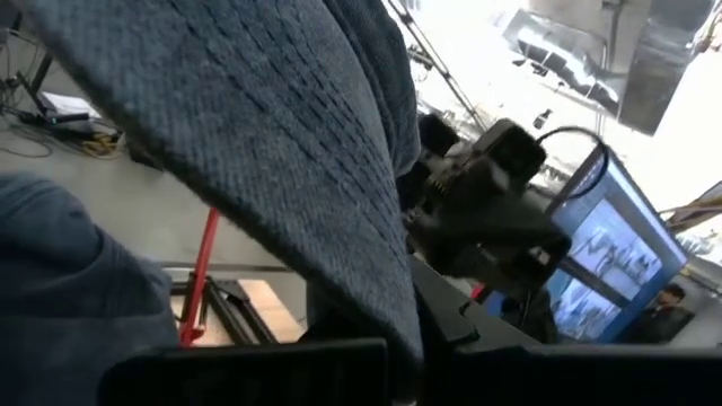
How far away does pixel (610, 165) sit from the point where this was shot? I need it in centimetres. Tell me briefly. Pixel (610, 165) lies at roughly 71.9 cm from the camera.
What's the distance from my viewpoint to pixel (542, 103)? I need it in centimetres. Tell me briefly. The camera sees pixel (542, 103) at a depth of 351.0 cm.
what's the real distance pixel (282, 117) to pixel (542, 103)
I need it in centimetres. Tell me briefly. Pixel (542, 103) lies at a distance from pixel (282, 117) of about 397.5 cm.
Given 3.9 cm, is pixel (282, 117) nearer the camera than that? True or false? false
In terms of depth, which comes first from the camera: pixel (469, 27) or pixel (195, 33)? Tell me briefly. Looking at pixel (469, 27) and pixel (195, 33), the camera sits closer to pixel (195, 33).
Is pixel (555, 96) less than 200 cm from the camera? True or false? false
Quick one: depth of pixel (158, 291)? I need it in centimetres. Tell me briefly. Along the camera's viewing axis, pixel (158, 291) is 30.0 cm out.
